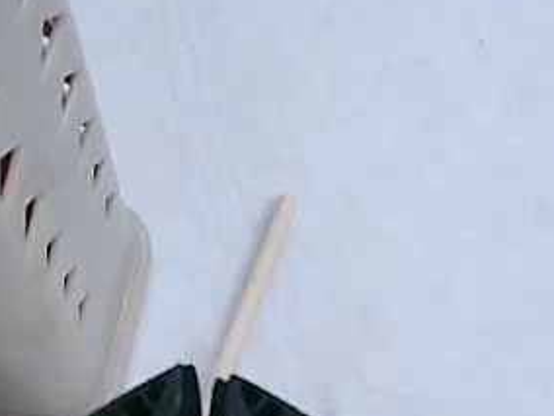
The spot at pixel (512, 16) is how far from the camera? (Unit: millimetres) roughly 291 millimetres
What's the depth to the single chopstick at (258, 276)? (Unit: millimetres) roughly 253 millimetres
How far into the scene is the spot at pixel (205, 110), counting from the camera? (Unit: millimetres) roughly 279 millimetres
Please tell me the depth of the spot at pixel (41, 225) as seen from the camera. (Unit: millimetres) roughly 159 millimetres
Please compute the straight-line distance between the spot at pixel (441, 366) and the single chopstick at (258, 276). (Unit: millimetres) roughly 58 millimetres
